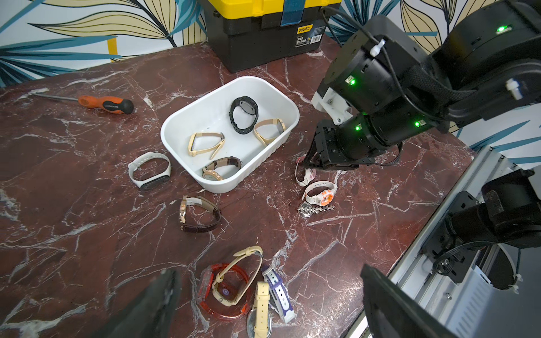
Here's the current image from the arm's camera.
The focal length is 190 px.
[request] Suppose the brown-strapped watch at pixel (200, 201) were carried across to the other side of the gripper. Would the gripper then be to the right of it, as the camera sees it?
[reply] no
[request] If the brown-strapped watch were reflected across the gripper in the camera view, which side of the gripper would it end up on, left or right?
[reply] right
